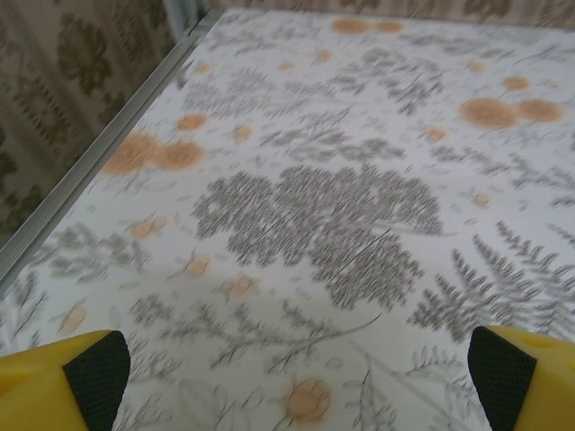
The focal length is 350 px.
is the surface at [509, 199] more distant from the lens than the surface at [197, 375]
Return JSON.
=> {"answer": true}
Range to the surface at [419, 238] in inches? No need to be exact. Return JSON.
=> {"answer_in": 8}
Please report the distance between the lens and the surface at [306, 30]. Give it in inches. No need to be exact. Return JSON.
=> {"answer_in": 15}
